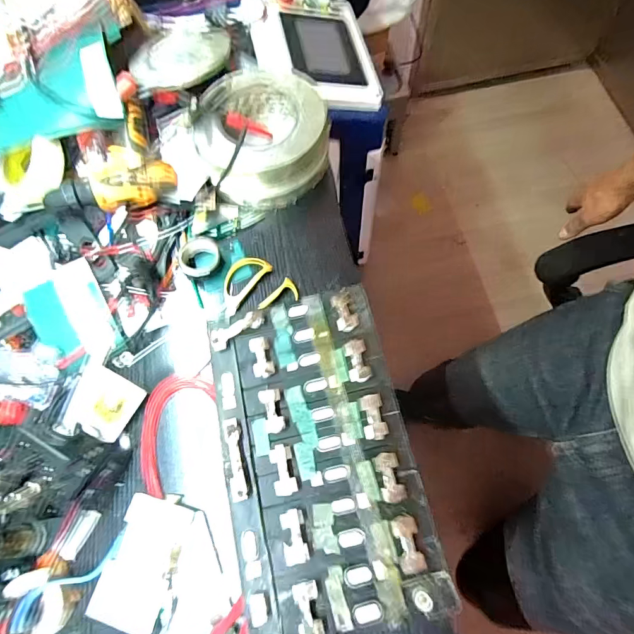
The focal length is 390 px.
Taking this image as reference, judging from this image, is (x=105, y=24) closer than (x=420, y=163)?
Yes

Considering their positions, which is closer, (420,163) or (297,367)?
(297,367)

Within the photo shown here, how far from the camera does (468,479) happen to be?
3.567 ft

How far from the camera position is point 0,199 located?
0.625 m

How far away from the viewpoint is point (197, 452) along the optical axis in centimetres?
48.3

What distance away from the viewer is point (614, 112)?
5.029ft

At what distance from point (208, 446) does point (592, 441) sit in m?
0.459

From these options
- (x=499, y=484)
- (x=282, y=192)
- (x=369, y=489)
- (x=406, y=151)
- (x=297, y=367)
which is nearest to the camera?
(x=369, y=489)

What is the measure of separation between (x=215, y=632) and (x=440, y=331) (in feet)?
3.705

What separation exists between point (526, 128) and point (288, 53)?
4.086ft

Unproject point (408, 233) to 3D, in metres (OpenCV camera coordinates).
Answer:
(0.327, -0.295, 1.384)

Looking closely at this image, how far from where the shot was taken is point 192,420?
0.493 metres

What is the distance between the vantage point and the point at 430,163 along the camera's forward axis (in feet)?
4.932

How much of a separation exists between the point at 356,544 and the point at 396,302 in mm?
1047

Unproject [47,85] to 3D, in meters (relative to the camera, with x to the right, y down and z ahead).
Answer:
(-0.385, -0.331, 0.564)

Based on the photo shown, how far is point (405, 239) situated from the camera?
1.367 m

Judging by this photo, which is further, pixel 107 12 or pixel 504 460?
pixel 504 460

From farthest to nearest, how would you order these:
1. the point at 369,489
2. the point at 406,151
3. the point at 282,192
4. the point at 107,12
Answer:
1. the point at 406,151
2. the point at 107,12
3. the point at 282,192
4. the point at 369,489

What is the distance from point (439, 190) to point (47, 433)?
1430 mm

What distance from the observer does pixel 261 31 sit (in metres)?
0.769

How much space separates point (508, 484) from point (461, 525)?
179mm

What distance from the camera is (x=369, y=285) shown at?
1.326 metres

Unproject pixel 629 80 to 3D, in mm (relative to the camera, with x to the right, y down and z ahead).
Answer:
(1270, -961, 1574)
